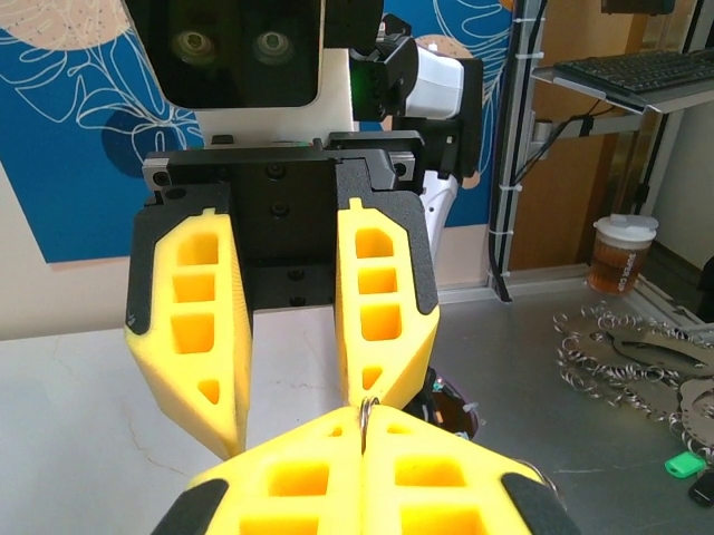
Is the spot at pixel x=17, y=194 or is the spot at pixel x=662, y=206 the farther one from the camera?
the spot at pixel x=662, y=206
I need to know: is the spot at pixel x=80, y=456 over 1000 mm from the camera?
nope
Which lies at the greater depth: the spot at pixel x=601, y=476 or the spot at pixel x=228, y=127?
the spot at pixel x=601, y=476
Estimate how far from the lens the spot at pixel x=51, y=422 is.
roughly 599 mm
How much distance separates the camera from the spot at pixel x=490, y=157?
roughly 735 mm
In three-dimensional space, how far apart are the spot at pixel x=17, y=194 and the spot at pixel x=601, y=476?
roughly 905 mm
